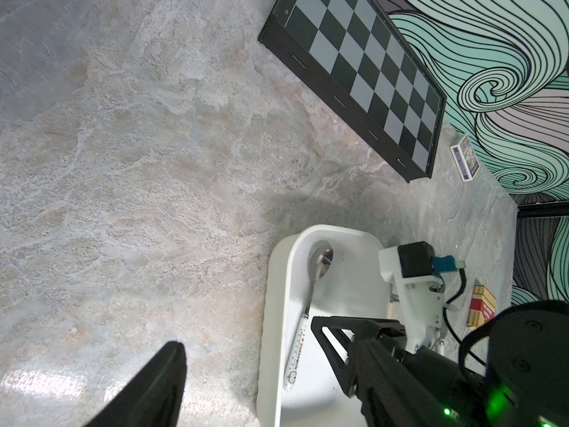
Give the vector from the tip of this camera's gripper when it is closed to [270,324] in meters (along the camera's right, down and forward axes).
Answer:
(-0.012, 0.064, 0.171)

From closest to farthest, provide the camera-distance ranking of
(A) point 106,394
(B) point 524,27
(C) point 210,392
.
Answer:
(A) point 106,394
(C) point 210,392
(B) point 524,27

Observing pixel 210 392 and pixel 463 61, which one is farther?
pixel 463 61

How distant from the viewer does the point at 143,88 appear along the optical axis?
242 millimetres

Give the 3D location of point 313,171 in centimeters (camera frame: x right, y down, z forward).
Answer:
(4.1, -5.7, 35.3)

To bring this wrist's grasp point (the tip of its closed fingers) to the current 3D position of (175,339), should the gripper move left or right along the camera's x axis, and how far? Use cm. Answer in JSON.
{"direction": "left", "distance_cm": 10.7}

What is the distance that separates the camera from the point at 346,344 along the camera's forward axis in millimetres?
273

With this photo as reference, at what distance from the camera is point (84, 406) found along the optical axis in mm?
196

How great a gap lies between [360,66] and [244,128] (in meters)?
0.205

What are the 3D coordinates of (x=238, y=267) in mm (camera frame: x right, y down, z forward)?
(-55, 60, 280)

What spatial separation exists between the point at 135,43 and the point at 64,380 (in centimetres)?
30.4

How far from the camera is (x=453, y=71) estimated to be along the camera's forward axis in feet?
1.689

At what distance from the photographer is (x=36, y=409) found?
180 millimetres

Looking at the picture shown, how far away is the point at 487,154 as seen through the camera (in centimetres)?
68.0

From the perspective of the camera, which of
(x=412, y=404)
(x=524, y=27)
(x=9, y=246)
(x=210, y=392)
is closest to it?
(x=412, y=404)

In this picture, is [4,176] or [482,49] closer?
[4,176]

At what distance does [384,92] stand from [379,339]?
1.119 feet

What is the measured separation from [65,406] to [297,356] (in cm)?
23.4

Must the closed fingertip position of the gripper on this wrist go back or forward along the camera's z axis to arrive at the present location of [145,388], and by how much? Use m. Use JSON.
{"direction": "back", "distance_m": 0.028}

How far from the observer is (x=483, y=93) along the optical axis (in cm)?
54.0

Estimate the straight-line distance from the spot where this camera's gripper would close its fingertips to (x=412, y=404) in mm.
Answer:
49

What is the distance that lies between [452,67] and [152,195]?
605mm

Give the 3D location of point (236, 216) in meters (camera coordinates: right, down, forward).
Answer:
(-0.058, 0.004, 0.284)

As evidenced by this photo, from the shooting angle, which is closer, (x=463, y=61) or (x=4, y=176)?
(x=4, y=176)

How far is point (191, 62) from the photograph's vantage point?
0.889 ft

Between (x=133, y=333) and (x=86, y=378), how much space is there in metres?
0.046

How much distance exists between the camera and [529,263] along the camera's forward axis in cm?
78.7
